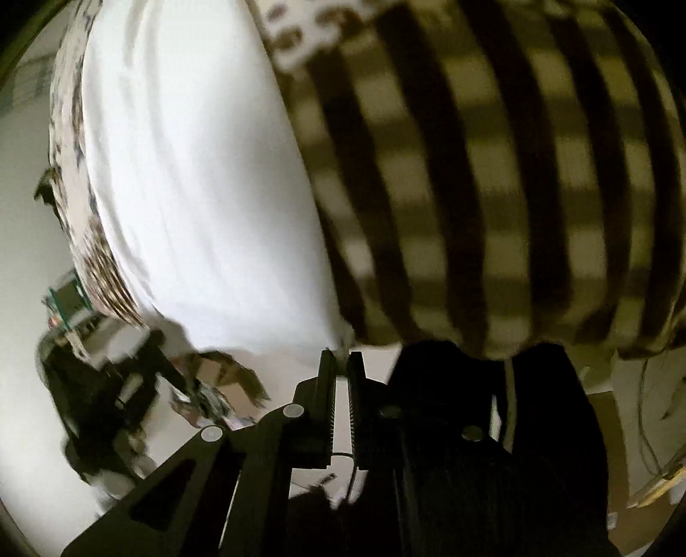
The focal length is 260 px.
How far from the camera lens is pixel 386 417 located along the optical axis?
0.079m

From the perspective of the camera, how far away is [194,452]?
6.2 cm

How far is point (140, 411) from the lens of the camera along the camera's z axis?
214mm

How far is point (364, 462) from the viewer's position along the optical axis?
0.225 ft

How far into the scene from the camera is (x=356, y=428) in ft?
0.255

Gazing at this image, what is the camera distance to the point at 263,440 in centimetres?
6.9

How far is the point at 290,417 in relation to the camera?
0.081m

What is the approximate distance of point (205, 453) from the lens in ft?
0.205

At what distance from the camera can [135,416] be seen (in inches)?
8.05
